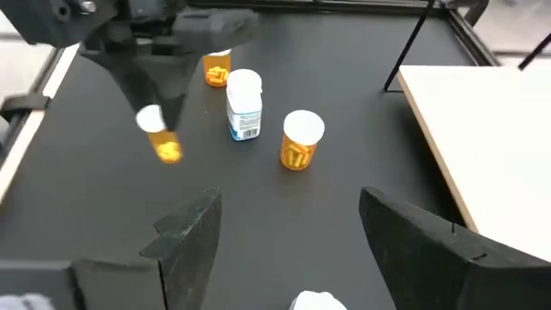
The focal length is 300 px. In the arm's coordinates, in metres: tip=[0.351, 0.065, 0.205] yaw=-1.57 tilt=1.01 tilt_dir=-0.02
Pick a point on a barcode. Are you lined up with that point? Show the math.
Barcode: at (249, 133)
Going straight down, the gripper lands at: (264, 303)
Offset right in the picture: about -0.020 m
Offset up in the picture: about 0.196 m
Picture right, in the arm's axes = (cos(yaw), sin(yaw)) = (cos(-1.57), sin(-1.57)) = (0.001, -1.000)
Picture up, in the arm's axes = (-sin(yaw), cos(yaw)) = (1.000, 0.001)
Move = offset right * picture right + offset up * picture up = -0.020 * (0.001, -1.000) + 0.196 * (1.000, 0.001) = (0.196, 0.020) m
Target = tip + move = (0.351, 0.065) + (0.196, 0.020) = (0.547, 0.085) m
Distance to move = sqrt(0.196^2 + 0.020^2) = 0.197 m
Lined up (within 0.02 m)? 0.197 >= 0.02, so no
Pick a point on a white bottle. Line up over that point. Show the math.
White bottle: at (245, 82)
Going straight down, the gripper lands at: (264, 303)
Offset right in the picture: about -0.025 m
Offset up in the picture: about 0.214 m
Picture right, in the arm's axes = (cos(yaw), sin(yaw)) = (cos(-1.57), sin(-1.57)) = (0.001, -1.000)
Picture up, in the arm's axes = (-sin(yaw), cos(yaw)) = (1.000, 0.001)
Move = offset right * picture right + offset up * picture up = -0.025 * (0.001, -1.000) + 0.214 * (1.000, 0.001) = (0.214, 0.025) m
Target = tip + move = (0.351, 0.065) + (0.214, 0.025) = (0.565, 0.090) m
Distance to move = sqrt(0.214^2 + 0.025^2) = 0.215 m
Lined up already (within 0.02 m)? 0.215 >= 0.02, so no
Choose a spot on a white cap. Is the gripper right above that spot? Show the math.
White cap: at (303, 126)
Going straight down, the gripper lands at: (264, 303)
Offset right in the picture: about 0.042 m
Offset up in the picture: about 0.167 m
Picture right, in the arm's axes = (cos(yaw), sin(yaw)) = (cos(-1.57), sin(-1.57)) = (0.001, -1.000)
Picture up, in the arm's axes = (-sin(yaw), cos(yaw)) = (1.000, 0.001)
Move = offset right * picture right + offset up * picture up = 0.042 * (0.001, -1.000) + 0.167 * (1.000, 0.001) = (0.167, -0.042) m
Target = tip + move = (0.351, 0.065) + (0.167, -0.042) = (0.518, 0.023) m
Distance to move = sqrt(0.167^2 + (-0.042)^2) = 0.172 m
Lined up (within 0.02 m)? 0.172 >= 0.02, so no
